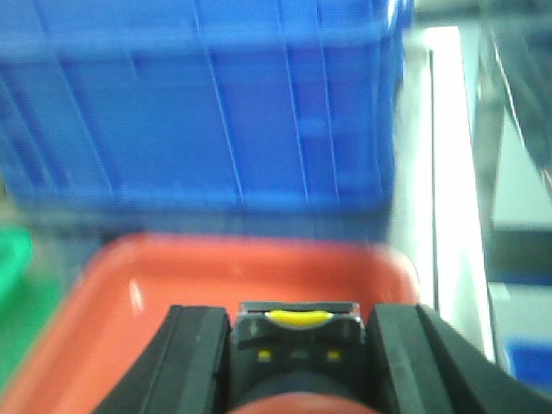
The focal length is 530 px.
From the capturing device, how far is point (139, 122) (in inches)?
19.01

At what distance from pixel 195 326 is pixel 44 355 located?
30.7 centimetres

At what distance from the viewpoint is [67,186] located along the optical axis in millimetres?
557

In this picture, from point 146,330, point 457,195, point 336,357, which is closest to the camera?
point 336,357

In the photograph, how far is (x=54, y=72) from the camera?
467 mm

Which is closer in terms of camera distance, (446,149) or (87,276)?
(87,276)

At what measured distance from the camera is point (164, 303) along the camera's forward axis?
1.403ft

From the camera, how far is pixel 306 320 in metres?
0.107

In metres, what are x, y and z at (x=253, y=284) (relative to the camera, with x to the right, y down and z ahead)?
(-0.018, 0.063, 0.424)

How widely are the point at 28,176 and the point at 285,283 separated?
12.43 inches

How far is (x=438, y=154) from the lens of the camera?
504 millimetres

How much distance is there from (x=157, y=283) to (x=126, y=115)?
0.156 meters

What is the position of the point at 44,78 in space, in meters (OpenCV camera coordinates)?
(-0.203, -0.113, 0.473)

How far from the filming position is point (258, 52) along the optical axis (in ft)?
1.346

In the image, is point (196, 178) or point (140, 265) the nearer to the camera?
point (140, 265)

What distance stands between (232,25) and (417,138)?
9.71 inches

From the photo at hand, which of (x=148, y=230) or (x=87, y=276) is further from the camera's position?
(x=148, y=230)

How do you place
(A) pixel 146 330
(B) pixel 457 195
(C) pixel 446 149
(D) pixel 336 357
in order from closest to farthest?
(D) pixel 336 357 → (A) pixel 146 330 → (B) pixel 457 195 → (C) pixel 446 149

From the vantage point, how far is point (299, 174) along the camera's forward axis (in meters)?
0.477

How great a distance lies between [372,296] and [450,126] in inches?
9.33

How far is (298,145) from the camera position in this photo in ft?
1.500

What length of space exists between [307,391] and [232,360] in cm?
1.8

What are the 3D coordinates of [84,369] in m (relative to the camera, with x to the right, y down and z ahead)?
(-0.137, 0.117, 0.388)
